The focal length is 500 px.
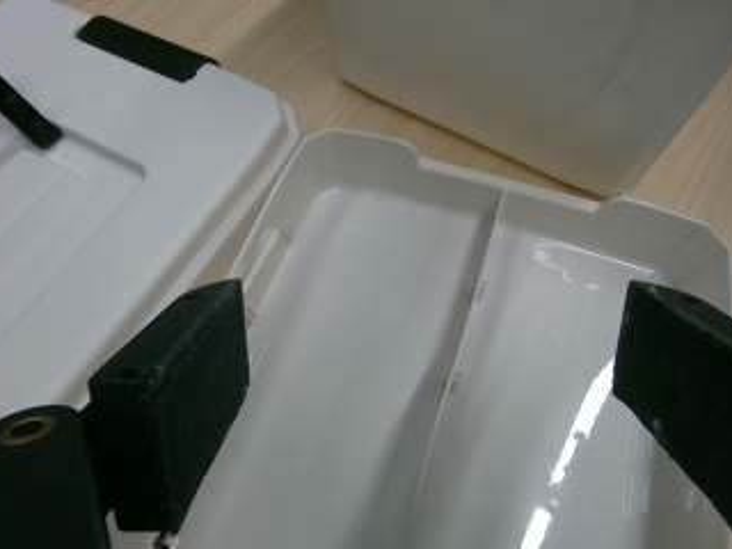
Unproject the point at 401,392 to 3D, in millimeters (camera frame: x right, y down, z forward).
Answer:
(13, 44, 185)

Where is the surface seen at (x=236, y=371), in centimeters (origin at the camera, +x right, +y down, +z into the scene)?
(-2.4, 1.8, 9.4)

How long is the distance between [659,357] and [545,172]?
15.1cm

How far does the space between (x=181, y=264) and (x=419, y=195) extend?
0.335 feet

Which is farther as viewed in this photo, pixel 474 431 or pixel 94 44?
pixel 94 44

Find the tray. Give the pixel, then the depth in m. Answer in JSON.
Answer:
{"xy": [362, 298], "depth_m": 0.203}

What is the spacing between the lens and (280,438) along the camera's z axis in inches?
7.06

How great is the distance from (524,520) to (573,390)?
0.164 feet

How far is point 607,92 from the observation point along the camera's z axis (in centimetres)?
17.2

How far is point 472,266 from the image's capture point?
20.9cm

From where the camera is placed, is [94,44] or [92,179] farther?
[94,44]

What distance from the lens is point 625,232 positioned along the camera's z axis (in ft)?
0.64

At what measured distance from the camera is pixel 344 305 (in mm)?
202

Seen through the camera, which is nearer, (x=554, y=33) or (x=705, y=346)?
(x=705, y=346)

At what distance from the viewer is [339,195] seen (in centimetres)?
22.7

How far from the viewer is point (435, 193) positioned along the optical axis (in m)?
0.21

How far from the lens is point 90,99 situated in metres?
0.22

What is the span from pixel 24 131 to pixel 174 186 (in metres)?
0.07
